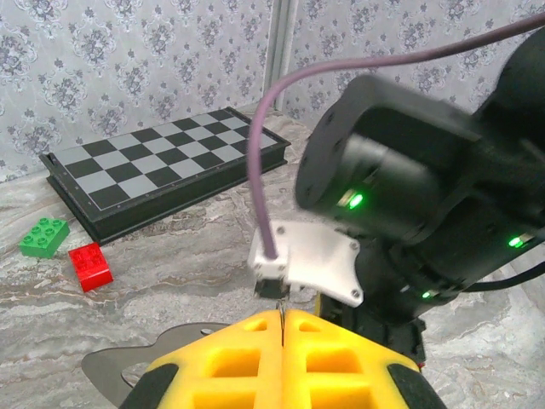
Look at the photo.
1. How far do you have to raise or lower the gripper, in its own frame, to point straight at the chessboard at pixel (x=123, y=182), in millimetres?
100 down
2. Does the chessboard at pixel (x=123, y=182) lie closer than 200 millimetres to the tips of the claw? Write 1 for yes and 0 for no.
0
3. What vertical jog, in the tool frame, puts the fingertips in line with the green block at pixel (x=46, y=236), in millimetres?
135 down
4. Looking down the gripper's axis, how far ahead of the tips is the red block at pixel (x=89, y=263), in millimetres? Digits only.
241
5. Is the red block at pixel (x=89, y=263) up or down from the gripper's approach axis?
down
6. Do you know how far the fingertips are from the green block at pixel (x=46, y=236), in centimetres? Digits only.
41.5
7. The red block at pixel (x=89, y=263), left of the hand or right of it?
left
